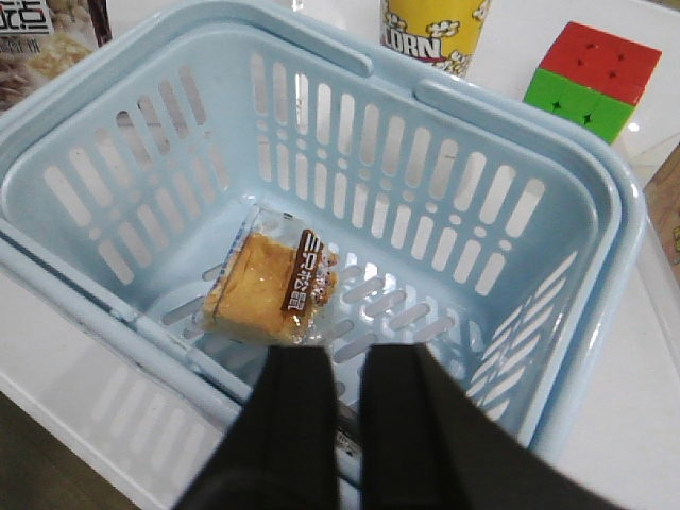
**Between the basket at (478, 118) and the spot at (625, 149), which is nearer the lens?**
basket at (478, 118)

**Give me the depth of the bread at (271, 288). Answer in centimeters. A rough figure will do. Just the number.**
38

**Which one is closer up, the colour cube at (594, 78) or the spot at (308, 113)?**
spot at (308, 113)

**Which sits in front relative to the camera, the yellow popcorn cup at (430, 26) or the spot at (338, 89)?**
spot at (338, 89)

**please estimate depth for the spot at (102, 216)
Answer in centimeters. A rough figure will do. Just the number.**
35

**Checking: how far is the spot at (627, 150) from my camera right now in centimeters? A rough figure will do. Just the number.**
53

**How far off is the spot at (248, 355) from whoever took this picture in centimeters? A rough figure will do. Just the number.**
40

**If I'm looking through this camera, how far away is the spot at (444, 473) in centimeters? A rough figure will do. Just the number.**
8

